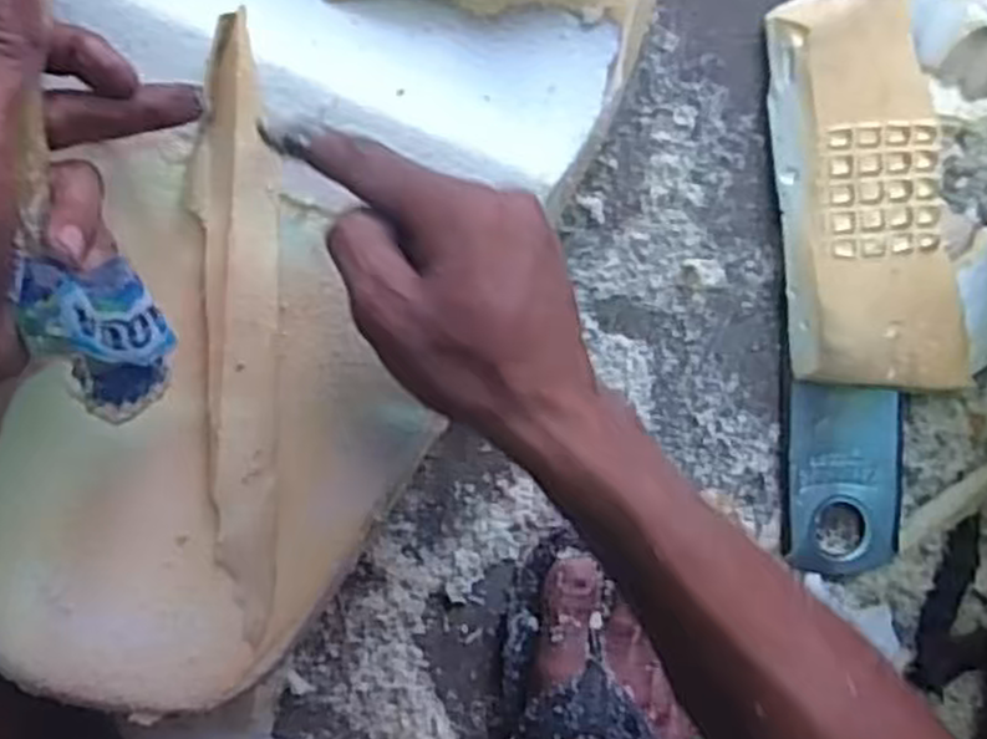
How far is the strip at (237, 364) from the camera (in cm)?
42.5
